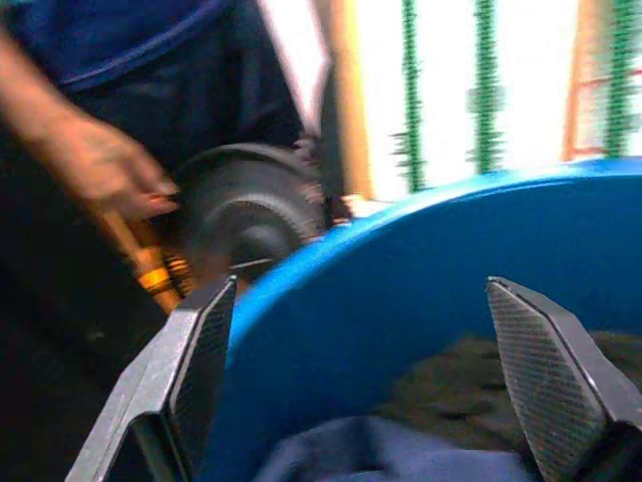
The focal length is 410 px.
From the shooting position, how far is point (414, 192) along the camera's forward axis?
0.25 m

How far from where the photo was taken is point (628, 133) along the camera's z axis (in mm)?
191

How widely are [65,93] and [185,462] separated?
0.53 m

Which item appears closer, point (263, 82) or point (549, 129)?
point (549, 129)

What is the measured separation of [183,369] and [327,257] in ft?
0.40

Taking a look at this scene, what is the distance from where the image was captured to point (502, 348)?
103 mm

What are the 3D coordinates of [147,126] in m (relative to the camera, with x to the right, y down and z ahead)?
(-0.236, -0.148, 0.542)

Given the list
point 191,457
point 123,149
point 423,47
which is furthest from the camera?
point 123,149

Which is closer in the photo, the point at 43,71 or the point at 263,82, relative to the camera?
the point at 43,71

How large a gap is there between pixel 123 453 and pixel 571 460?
76 mm

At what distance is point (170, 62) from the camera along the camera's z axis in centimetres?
53.0

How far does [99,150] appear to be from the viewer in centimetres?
43.4

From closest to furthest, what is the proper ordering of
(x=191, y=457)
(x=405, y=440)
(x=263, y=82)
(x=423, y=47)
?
(x=191, y=457)
(x=405, y=440)
(x=423, y=47)
(x=263, y=82)

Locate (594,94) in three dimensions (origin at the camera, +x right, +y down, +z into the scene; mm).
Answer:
(131, -68, 192)

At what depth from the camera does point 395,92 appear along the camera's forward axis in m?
0.24

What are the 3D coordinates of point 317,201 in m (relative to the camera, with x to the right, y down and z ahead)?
(-0.007, -0.047, 0.549)

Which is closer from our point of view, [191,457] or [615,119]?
[191,457]

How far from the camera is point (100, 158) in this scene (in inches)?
17.14

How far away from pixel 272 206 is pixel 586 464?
1.709 feet

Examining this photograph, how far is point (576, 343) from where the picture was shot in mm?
76

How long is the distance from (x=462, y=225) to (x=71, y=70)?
500 millimetres

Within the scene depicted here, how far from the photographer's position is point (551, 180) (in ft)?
0.61

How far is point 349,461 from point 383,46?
8.60 inches
